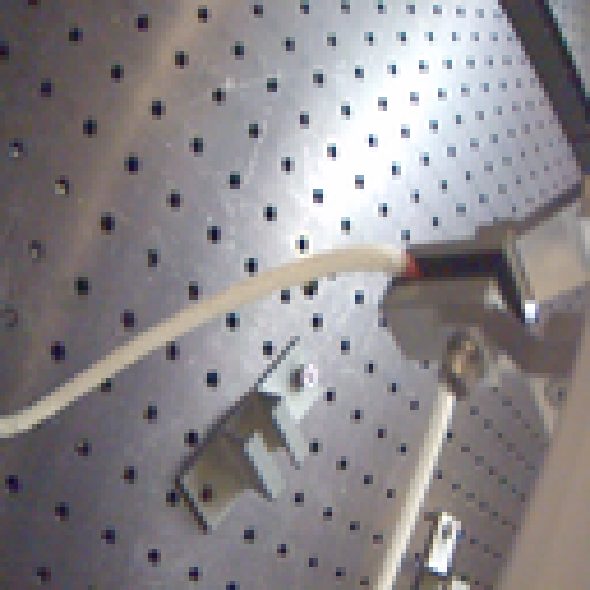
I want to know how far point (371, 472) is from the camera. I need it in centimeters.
The depth is 31cm.

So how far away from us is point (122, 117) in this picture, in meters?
Close to 0.21m.

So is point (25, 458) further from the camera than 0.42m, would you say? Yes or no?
no

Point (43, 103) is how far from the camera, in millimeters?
191mm.

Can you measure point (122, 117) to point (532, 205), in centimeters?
Looks like 39cm.

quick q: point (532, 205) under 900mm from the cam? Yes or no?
yes

